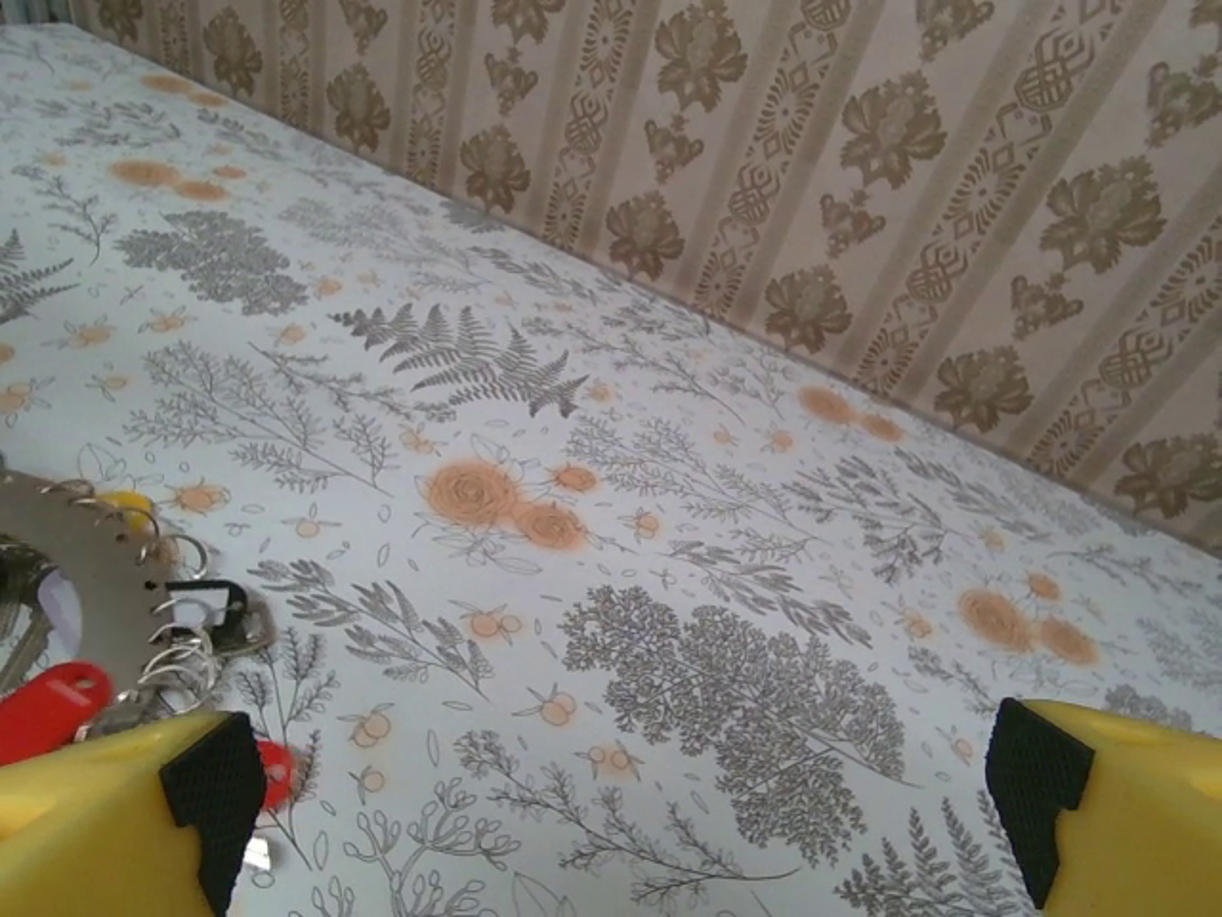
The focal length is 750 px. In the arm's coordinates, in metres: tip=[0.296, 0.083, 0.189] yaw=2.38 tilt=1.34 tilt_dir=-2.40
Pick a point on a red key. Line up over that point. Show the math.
Red key: pixel (48, 709)
Where the gripper would land: below the image
Error right in the image ≈ -0.140 m
Error up in the image ≈ 0.080 m
Image right, in the arm's axes = (cos(yaw), sin(yaw)) = (cos(2.38), sin(2.38)) = (-0.724, 0.690)
Image up, in the arm's axes = (-sin(yaw), cos(yaw)) = (-0.690, -0.724)
Move = error right · image right + error up · image up = -0.140 · (-0.724, 0.690) + 0.080 · (-0.690, -0.724) = (0.046, -0.155) m
Goal = tip + move = (0.296, 0.083) + (0.046, -0.155) = (0.342, -0.072) m
Length of the move = √(0.046² + (-0.155)²) = 0.162 m
Lined up already (within 0.02 m)? 0.162 ≥ 0.02, so no
